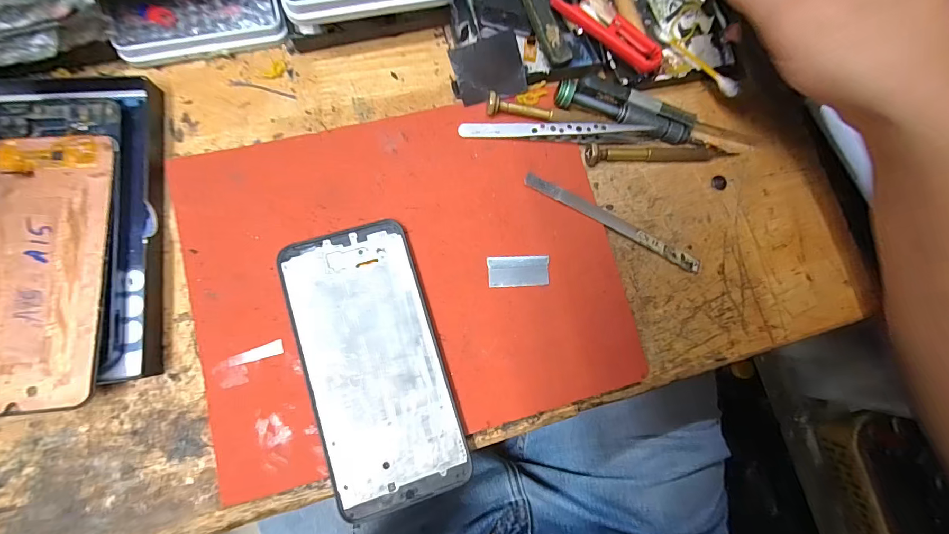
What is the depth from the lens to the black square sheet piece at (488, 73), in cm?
25.8
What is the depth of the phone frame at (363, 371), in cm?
23.3
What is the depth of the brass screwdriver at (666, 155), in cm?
27.3
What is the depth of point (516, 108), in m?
0.255
